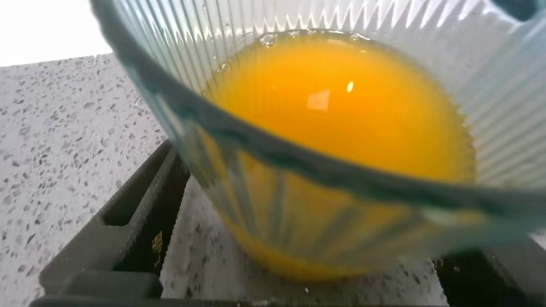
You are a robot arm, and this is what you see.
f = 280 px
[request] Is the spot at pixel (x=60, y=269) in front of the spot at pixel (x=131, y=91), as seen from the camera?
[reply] yep
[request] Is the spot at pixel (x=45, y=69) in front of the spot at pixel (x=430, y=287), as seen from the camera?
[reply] nope
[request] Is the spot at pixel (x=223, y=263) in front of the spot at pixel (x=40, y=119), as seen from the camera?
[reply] yep
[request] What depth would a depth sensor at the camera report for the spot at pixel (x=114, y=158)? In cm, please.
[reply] 13.9 cm
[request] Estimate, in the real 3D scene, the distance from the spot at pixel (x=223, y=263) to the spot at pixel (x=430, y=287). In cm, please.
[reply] 8.6 cm
